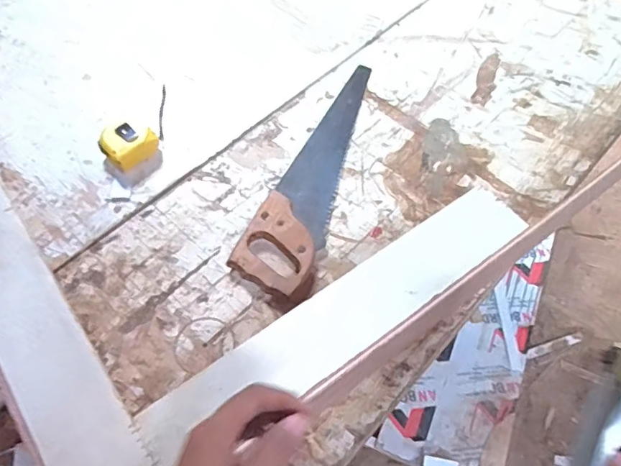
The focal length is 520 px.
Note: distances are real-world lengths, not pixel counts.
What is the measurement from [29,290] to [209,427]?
0.310 meters

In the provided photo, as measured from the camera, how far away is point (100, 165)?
2.541 ft

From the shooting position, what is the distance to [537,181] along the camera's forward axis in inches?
31.53

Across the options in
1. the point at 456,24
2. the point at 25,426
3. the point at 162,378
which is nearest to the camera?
the point at 25,426

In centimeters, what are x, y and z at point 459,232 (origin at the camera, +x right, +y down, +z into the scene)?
(17.8, 0.0, 61.9)

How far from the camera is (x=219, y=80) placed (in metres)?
0.881

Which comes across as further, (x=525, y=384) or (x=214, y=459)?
(x=525, y=384)

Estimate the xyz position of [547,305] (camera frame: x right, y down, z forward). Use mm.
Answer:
(729, 224, 1593)

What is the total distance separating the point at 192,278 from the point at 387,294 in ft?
0.882

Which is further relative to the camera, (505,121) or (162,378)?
(505,121)

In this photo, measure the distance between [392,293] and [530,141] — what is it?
43.5 cm

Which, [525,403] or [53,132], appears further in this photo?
[525,403]

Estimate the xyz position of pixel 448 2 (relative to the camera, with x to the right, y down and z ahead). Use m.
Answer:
(0.277, -0.461, 1.037)

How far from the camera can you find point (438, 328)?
66.5 cm

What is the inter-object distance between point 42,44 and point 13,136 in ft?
0.730

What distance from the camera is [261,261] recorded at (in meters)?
0.684

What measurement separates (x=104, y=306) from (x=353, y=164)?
1.357ft

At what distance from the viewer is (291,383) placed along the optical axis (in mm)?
524

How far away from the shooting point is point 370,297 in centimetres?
58.1

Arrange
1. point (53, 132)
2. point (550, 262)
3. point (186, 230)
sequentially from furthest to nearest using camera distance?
point (550, 262) > point (53, 132) > point (186, 230)

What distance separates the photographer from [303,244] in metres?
0.706

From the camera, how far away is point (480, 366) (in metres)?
1.439

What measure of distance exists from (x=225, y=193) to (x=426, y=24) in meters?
0.539
